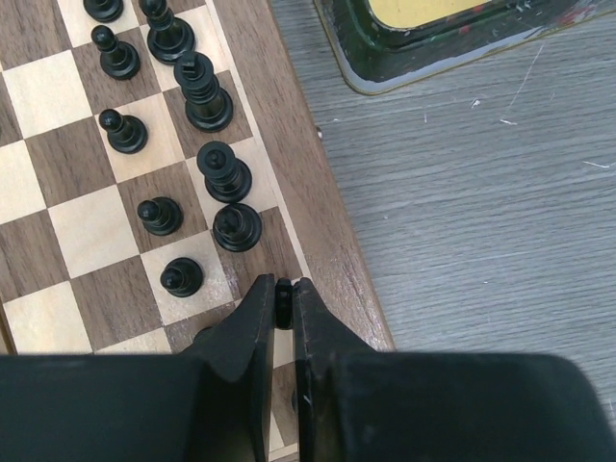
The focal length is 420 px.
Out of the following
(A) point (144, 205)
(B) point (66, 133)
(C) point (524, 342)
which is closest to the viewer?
(A) point (144, 205)

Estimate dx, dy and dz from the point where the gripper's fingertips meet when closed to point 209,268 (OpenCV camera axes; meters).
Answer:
(-0.030, -0.005, 0.018)

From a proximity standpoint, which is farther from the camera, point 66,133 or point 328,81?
point 328,81

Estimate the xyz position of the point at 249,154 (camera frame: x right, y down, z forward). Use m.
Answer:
(-0.024, -0.032, 0.172)

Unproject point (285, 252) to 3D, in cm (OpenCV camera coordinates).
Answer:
(-0.9, 0.9, 16.9)

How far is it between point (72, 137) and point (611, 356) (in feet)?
0.857

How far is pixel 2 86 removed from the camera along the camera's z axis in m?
0.167

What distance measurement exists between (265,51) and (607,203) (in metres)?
0.177

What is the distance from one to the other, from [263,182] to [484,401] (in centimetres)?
14.7

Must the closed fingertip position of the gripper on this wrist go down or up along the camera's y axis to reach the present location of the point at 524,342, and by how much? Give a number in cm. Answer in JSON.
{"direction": "down", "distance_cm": 3.2}

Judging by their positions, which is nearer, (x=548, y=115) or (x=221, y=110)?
(x=221, y=110)

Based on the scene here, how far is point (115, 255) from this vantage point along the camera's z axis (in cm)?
16.4

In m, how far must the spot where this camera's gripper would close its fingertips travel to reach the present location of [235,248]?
0.027

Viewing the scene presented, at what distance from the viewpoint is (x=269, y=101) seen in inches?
6.87

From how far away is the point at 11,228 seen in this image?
0.532 feet

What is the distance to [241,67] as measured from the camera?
6.88 inches

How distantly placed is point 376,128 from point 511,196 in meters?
0.072

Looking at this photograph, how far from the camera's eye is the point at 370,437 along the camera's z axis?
1.17 inches

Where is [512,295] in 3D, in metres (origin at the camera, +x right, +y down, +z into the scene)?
(0.096, 0.031, 0.199)

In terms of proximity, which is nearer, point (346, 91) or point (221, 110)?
point (221, 110)

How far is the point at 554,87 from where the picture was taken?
20.9cm

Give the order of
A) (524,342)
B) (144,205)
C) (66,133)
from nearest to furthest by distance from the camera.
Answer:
(144,205) → (66,133) → (524,342)

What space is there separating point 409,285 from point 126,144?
13.8 cm

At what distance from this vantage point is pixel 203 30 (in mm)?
175

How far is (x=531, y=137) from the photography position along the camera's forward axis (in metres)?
0.206

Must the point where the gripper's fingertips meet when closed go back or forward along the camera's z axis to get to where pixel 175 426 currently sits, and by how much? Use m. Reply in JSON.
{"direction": "back", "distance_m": 0.117}

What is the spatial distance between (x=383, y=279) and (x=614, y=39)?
16.7cm
